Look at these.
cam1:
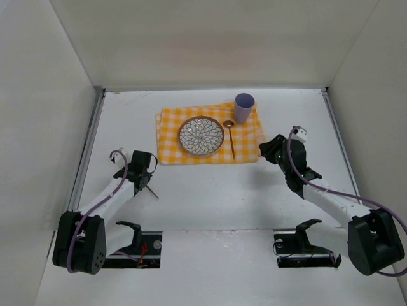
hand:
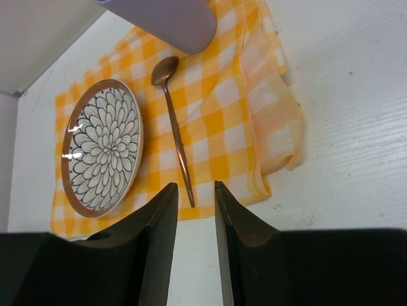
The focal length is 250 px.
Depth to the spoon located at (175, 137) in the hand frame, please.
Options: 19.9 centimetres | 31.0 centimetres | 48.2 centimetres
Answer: 31.0 centimetres
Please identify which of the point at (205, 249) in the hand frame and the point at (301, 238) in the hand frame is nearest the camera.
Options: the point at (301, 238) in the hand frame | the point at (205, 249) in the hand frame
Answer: the point at (301, 238) in the hand frame
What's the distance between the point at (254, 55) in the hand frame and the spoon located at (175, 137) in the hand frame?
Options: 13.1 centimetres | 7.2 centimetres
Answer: 13.1 centimetres
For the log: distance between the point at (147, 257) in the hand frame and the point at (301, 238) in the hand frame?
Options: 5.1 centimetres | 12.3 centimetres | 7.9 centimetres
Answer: 5.1 centimetres
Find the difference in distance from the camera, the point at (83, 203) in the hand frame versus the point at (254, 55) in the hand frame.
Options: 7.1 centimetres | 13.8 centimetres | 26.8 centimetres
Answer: 13.8 centimetres
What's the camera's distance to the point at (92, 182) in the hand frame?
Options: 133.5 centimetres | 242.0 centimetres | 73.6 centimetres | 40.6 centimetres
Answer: 40.6 centimetres
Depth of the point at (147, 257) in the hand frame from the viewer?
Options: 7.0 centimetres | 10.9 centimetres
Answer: 7.0 centimetres
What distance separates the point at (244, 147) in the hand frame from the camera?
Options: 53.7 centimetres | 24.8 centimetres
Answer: 24.8 centimetres
